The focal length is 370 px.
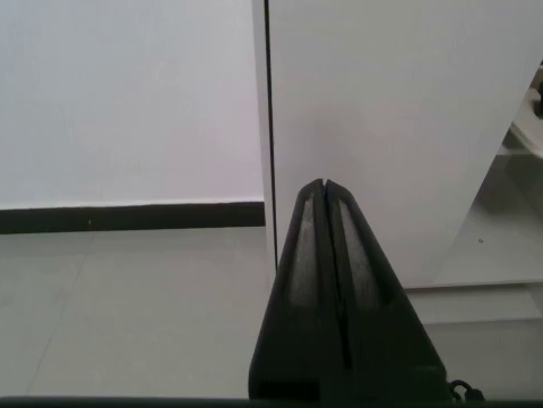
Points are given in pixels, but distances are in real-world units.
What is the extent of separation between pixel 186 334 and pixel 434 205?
0.335 meters

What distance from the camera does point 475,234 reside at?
0.432 metres

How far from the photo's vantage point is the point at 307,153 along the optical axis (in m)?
0.261

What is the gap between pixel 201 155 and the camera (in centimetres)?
48.9

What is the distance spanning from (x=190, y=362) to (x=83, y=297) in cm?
17.8

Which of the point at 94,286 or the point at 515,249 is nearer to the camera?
the point at 515,249

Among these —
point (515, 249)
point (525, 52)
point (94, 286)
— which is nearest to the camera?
point (525, 52)

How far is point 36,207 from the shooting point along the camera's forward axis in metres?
0.539

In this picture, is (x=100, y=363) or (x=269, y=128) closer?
(x=269, y=128)

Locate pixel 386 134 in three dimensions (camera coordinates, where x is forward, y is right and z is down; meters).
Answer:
(0.252, 0.080, -0.049)

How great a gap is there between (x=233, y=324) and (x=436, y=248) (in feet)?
0.875

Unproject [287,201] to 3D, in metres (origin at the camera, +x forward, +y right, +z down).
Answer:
(0.293, 0.013, -0.002)

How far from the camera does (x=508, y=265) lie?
406 millimetres

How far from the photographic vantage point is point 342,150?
0.260 meters

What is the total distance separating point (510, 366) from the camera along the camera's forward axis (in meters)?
0.431

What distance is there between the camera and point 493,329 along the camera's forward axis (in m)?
0.464

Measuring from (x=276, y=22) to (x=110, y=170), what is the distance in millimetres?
375

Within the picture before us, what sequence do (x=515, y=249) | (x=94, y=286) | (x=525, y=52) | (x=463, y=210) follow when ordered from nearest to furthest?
(x=525, y=52)
(x=463, y=210)
(x=515, y=249)
(x=94, y=286)

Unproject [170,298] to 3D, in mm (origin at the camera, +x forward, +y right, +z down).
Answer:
(495, -135, 126)

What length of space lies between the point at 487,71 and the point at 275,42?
13.4cm

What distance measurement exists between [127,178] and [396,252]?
1.197 ft

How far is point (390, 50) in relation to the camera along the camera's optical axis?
0.213m

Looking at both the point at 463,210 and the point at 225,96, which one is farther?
the point at 225,96
